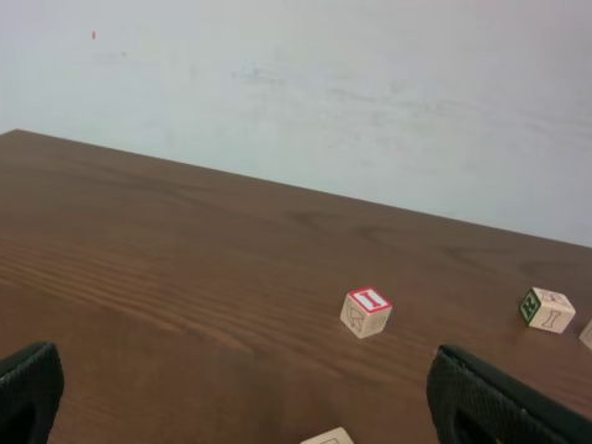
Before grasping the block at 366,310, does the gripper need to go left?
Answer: No.
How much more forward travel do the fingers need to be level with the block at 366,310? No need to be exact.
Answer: 8 inches in the pointing direction.
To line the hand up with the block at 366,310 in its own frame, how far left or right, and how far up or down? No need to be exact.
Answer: It's 4 inches to the right and 6 inches down.
